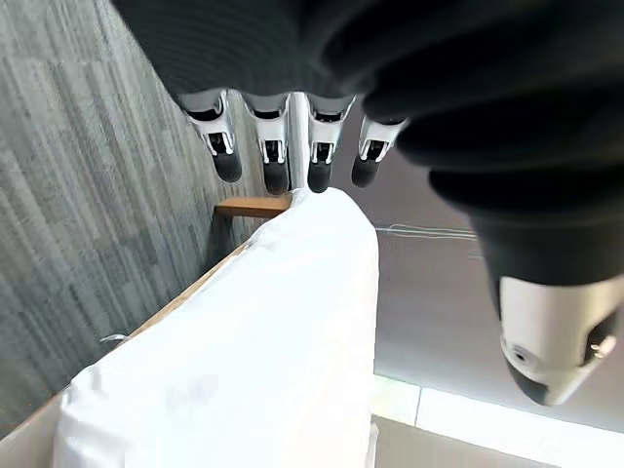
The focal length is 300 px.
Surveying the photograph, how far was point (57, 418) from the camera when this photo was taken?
31.5 centimetres

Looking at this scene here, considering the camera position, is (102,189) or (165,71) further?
(102,189)

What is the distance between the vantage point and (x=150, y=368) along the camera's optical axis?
32.2 centimetres

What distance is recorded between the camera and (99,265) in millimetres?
634

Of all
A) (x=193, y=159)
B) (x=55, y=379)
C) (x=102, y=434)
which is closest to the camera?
(x=102, y=434)

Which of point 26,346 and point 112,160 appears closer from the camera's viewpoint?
point 26,346

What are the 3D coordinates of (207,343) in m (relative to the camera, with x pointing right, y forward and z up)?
(-0.131, 0.361, -0.108)

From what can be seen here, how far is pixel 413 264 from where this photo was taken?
1491mm

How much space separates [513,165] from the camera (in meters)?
0.058

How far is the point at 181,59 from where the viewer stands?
0.069 metres

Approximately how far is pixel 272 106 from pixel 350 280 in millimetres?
408

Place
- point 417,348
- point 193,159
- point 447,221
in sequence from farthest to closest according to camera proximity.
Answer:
point 417,348
point 447,221
point 193,159

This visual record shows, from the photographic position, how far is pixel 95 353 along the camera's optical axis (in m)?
0.637

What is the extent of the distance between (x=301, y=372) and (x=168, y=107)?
2.460ft

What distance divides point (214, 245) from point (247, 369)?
2.297 ft

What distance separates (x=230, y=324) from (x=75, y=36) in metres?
0.610

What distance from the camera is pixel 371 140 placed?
138 millimetres

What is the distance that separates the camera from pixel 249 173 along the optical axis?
3.707ft

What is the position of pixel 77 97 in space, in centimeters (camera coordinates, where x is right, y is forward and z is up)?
(-44.9, 56.8, 28.8)

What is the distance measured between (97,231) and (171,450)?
535 millimetres

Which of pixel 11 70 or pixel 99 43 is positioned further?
pixel 99 43

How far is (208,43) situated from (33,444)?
0.410 m

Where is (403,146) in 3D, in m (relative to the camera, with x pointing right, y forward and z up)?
(0.020, 0.073, 0.025)
